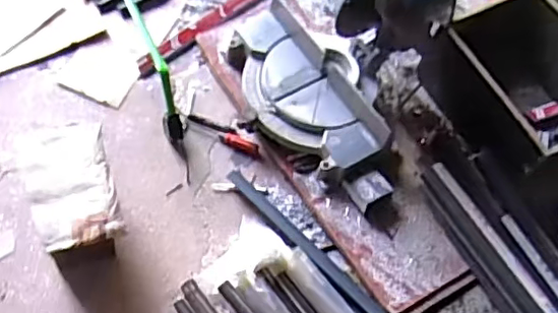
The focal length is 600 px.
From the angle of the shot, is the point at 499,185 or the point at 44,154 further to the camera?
the point at 499,185

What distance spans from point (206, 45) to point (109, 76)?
0.861ft

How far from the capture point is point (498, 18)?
161.4cm

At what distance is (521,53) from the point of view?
1597 millimetres

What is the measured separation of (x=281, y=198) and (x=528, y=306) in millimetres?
573

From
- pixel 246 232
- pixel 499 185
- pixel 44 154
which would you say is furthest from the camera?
pixel 499 185

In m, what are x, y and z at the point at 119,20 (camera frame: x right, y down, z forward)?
(-0.417, -0.347, 1.548)

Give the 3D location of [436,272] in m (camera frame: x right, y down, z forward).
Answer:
(0.341, 0.261, 1.357)

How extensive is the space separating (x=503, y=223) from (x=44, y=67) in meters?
1.158

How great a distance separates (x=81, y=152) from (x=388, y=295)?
729 mm

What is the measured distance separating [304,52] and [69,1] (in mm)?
648

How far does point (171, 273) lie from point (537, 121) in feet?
3.122

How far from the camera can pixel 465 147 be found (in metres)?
1.539

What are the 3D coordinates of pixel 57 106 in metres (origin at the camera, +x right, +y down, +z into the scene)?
(-0.553, -0.126, 1.446)

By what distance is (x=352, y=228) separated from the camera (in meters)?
1.369

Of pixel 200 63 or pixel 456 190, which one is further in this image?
pixel 200 63

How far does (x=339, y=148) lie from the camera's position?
4.569 feet

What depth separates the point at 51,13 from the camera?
61.95 inches

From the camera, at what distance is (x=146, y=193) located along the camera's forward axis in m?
1.395

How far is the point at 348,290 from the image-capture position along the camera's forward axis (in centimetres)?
131.0

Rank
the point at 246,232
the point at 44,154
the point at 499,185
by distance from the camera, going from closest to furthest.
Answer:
the point at 44,154, the point at 246,232, the point at 499,185

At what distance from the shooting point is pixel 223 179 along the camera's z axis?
142.7cm
